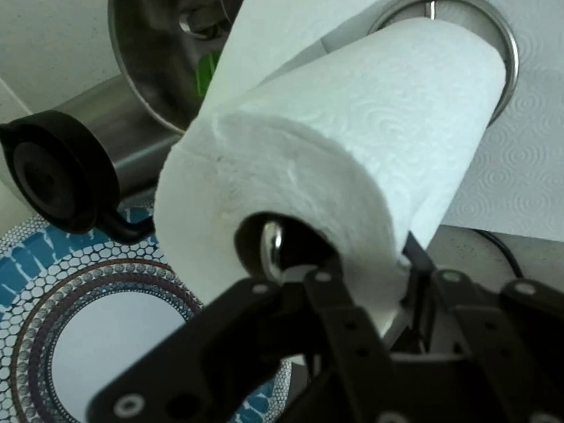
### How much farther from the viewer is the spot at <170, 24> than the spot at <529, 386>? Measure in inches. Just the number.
15.4

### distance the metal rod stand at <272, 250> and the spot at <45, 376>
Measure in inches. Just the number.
19.1

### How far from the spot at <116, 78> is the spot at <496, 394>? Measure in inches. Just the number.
21.1

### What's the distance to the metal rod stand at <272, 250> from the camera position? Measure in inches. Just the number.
6.2

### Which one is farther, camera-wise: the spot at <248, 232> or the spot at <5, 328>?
spot at <5, 328>

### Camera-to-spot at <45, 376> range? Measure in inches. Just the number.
20.1

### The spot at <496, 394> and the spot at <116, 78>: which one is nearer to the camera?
spot at <496, 394>

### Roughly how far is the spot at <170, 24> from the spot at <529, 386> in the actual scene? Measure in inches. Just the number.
19.1

